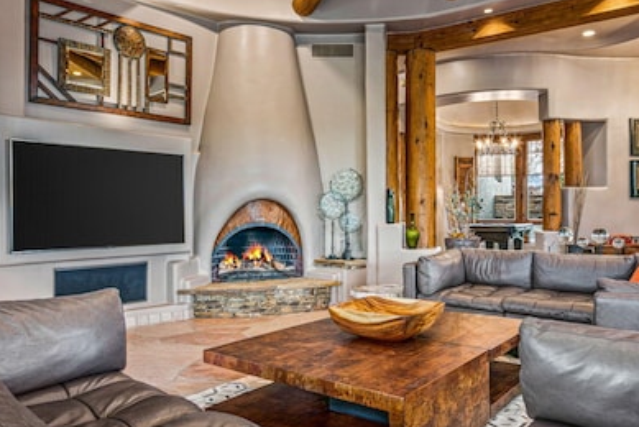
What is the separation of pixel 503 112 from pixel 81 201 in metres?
8.68

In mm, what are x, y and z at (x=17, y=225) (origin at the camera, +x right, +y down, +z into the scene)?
(-2470, 94, 4637)

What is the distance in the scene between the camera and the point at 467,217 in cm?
1160

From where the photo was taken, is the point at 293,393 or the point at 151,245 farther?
the point at 151,245

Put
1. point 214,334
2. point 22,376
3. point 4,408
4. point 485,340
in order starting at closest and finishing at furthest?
point 4,408 < point 22,376 < point 485,340 < point 214,334

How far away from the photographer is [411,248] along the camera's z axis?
6616 mm

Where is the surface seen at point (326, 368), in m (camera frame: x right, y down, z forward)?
(0.03, 0.69, 2.49)

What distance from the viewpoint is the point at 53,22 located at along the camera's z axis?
500 cm

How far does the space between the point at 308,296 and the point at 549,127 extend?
478cm

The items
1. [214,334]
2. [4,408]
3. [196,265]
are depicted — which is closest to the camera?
[4,408]

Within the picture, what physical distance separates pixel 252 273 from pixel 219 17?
116 inches

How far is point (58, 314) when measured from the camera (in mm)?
2442

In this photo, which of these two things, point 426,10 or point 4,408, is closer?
point 4,408

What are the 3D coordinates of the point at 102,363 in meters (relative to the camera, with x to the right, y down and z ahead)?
(-0.96, 0.67, 2.53)

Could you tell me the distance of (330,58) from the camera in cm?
681

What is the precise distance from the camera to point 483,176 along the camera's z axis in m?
13.0

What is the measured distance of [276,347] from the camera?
2.86 meters

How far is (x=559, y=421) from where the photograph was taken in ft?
6.33

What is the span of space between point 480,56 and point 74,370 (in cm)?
751

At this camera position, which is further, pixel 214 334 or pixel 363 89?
pixel 363 89

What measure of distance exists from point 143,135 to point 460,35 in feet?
12.4

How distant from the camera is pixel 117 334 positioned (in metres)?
2.60

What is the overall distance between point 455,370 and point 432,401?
0.21m
